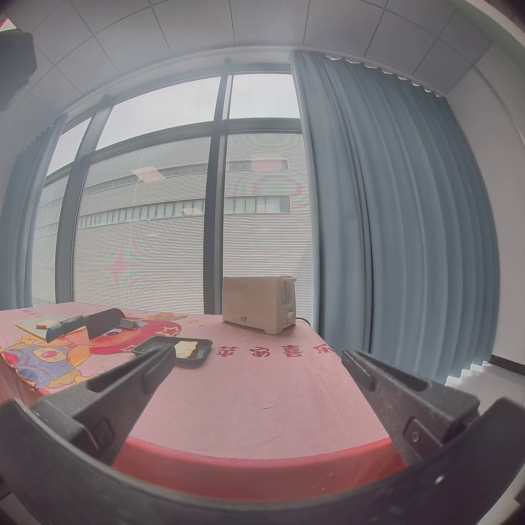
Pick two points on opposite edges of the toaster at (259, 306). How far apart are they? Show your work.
Actual size ~ 15.2 cm
Edges: (259, 276), (259, 328)
Size in the image = 328 - 276 = 52 px
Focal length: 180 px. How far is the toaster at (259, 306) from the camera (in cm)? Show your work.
Distance from the camera = focal length * actual size / size in the image = 180 * 15.2 / 52 = 52.6 cm
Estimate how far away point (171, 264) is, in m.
1.061
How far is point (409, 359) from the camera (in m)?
0.815
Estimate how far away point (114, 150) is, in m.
1.123
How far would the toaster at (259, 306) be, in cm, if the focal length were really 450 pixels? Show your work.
Distance from the camera = focal length * actual size / size in the image = 450 * 15.2 / 52 = 131.5 cm
